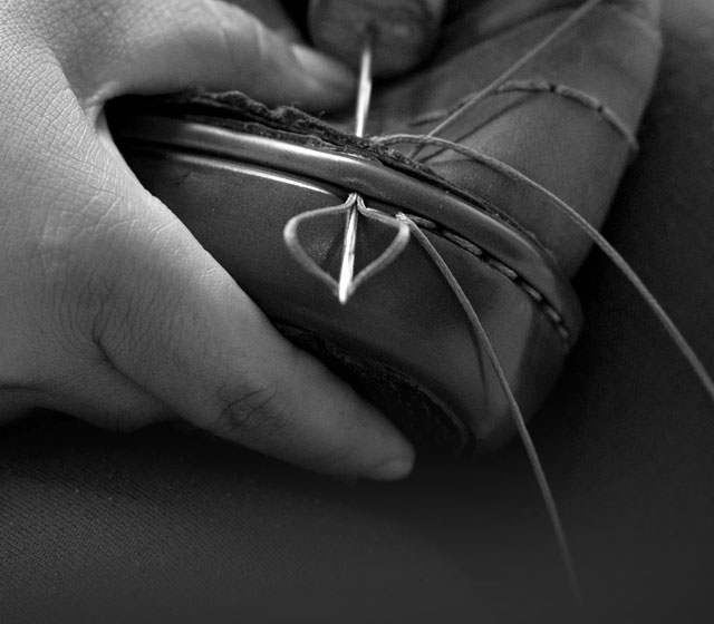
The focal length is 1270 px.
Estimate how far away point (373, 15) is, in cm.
28.2
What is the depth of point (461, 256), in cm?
22.3
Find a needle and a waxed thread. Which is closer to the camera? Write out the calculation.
Needle: at (359, 133), depth ≈ 26.4 cm
Waxed thread: at (511, 403), depth ≈ 23.1 cm
Compare the depths: 23.1 < 26.4
Closer: waxed thread
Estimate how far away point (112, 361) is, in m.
0.237
